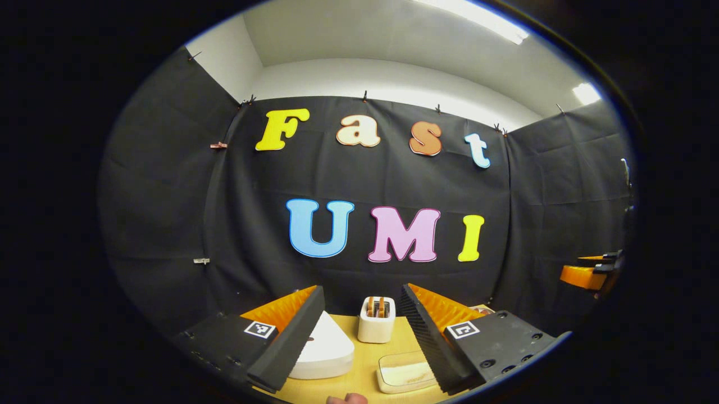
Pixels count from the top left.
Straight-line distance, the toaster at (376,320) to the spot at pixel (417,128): 107.9 centimetres.
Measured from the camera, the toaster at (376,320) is 48.5 centimetres away.
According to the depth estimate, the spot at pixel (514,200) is 82.8 centimetres from the camera.
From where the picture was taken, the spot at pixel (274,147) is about 87.7 centimetres away.
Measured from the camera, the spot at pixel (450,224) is 84.4 centimetres away.
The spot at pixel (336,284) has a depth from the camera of 81.2 centimetres.
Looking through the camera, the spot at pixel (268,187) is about 84.9 centimetres away.
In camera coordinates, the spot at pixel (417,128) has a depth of 91.7 centimetres.
